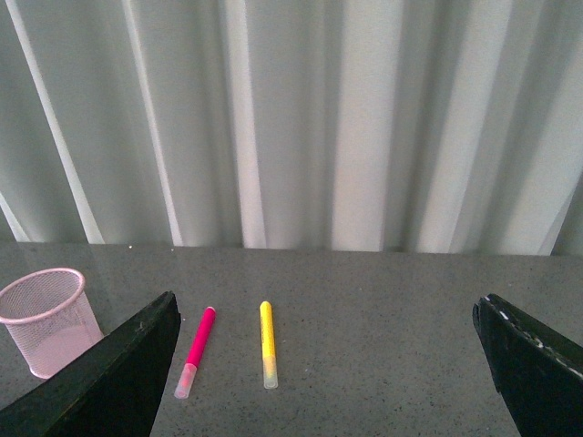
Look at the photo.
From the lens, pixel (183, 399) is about 0.394 m away.
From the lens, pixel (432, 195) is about 0.617 m away.
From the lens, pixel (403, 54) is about 0.495 m away.
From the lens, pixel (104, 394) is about 0.068 m away.
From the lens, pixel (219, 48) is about 0.539 m away.
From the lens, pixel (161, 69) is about 0.519 m away.
